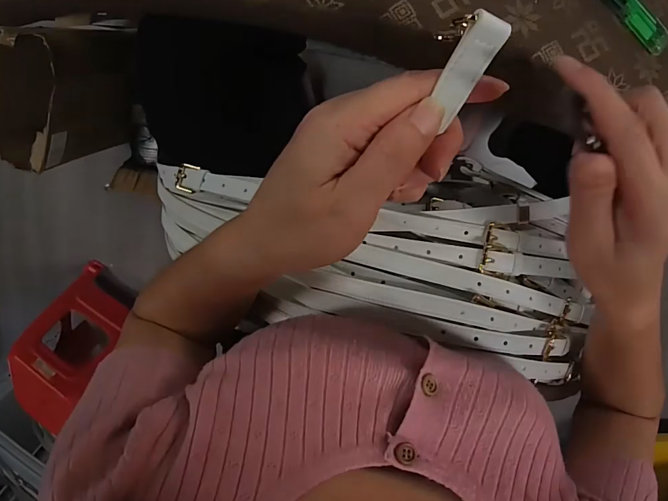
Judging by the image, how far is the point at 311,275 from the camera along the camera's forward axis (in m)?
0.317

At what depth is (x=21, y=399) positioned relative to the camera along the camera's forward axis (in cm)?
86.9

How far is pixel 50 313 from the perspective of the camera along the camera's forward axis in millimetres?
961

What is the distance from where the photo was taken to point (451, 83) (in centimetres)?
15.1

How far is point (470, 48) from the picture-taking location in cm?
13.8

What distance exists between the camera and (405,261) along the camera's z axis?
30.5 centimetres

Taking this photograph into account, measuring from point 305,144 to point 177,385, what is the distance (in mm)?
173

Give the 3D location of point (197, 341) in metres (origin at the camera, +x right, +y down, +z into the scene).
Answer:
(-0.105, 0.072, 0.304)

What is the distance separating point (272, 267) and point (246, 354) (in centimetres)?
7.2

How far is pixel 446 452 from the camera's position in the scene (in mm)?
205

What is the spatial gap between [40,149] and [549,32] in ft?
2.804

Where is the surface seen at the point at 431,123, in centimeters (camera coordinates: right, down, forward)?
(3.9, -5.1, 16.0)

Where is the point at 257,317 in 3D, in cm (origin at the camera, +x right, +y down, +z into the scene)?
(-6.4, 5.6, 34.1)

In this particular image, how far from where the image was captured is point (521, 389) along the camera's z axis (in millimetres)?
235

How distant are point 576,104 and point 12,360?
1254 mm

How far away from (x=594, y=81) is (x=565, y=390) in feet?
1.030

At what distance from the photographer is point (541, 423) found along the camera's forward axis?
8.73 inches
